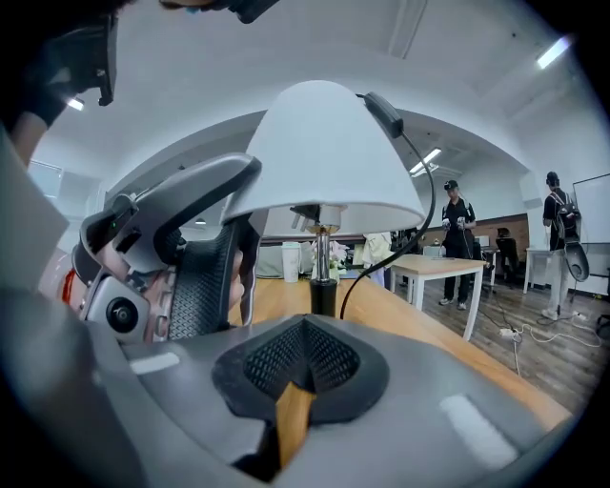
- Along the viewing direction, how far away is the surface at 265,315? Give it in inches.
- Roughly 13.3 inches
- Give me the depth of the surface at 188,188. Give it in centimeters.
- Roughly 6.7 centimeters
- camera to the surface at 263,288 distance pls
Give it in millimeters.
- Roughly 561 millimeters
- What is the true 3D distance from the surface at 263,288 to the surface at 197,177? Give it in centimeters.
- Roughly 55.3 centimeters
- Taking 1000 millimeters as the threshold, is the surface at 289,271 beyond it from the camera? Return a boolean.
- False
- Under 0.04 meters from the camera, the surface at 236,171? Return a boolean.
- False
